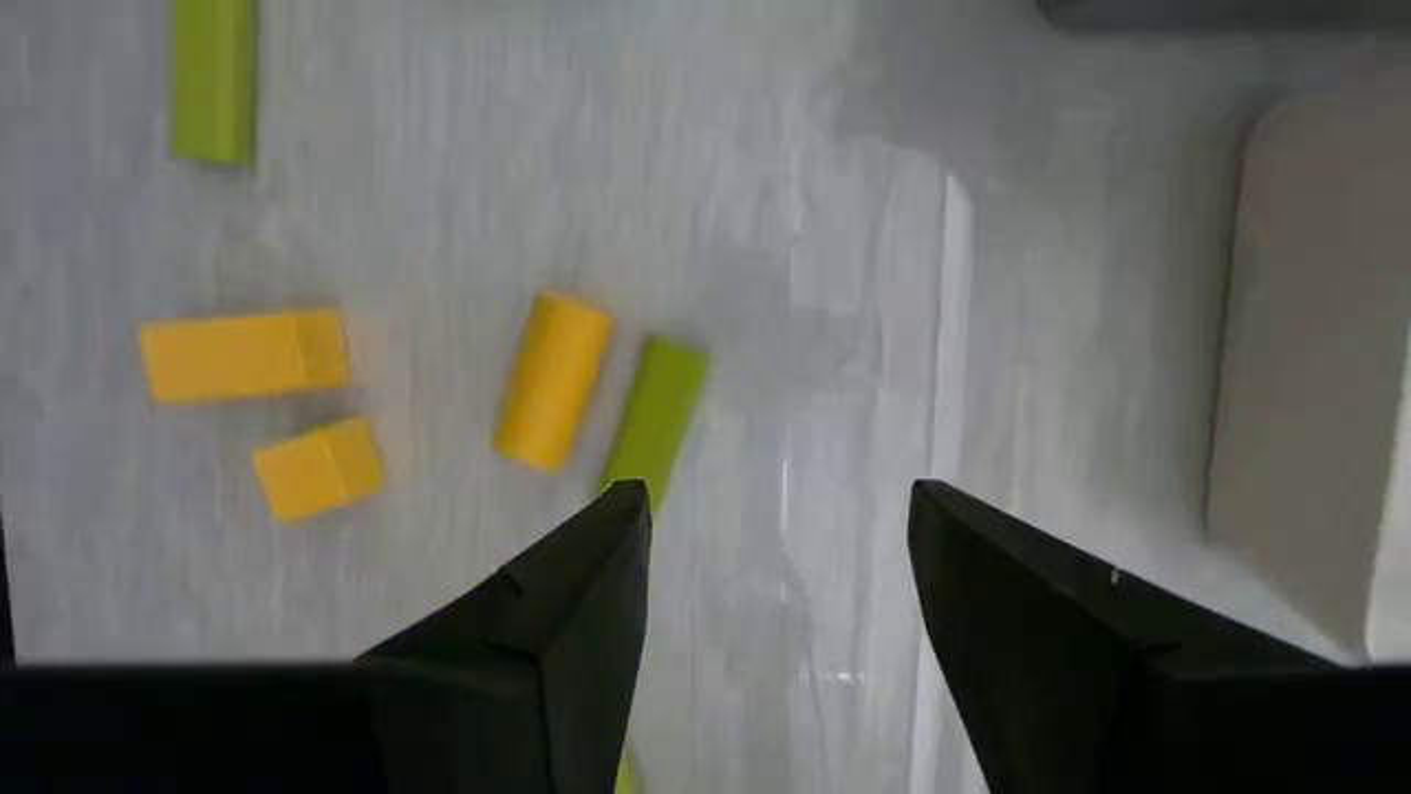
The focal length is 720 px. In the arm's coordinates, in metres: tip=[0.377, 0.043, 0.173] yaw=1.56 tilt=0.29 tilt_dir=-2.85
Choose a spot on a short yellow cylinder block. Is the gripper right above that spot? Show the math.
Short yellow cylinder block: at (547, 382)
Where the gripper would land: (770, 408)
Offset right in the image: about -0.078 m
Offset up in the image: about 0.012 m
Image right, in the arm's axes = (cos(yaw), sin(yaw)) = (cos(1.56), sin(1.56)) = (0.011, 1.000)
Image up, in the arm's axes = (-sin(yaw), cos(yaw)) = (-1.000, 0.011)
Move = offset right * image right + offset up * image up = -0.078 * (0.011, 1.000) + 0.012 * (-1.000, 0.011) = (-0.013, -0.078) m
Target = tip + move = (0.377, 0.043) + (-0.013, -0.078) = (0.364, -0.035) m
Distance to move = sqrt((-0.013)^2 + (-0.078)^2) = 0.079 m
Lined up (within 0.02 m)? 0.079 >= 0.02, so no
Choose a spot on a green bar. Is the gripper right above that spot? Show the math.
Green bar: at (655, 415)
Where the gripper would land: (770, 408)
Offset right in the image: about -0.043 m
Offset up in the image: about -0.001 m
Image right, in the arm's axes = (cos(yaw), sin(yaw)) = (cos(1.56), sin(1.56)) = (0.011, 1.000)
Image up, in the arm's axes = (-sin(yaw), cos(yaw)) = (-1.000, 0.011)
Move = offset right * image right + offset up * image up = -0.043 * (0.011, 1.000) + (-0.001) * (-1.000, 0.011) = (0.001, -0.043) m
Target = tip + move = (0.377, 0.043) + (0.001, -0.043) = (0.378, 0.000) m
Distance to move = sqrt(0.001^2 + (-0.043)^2) = 0.043 m
Lined up (within 0.02 m)? 0.043 >= 0.02, so no
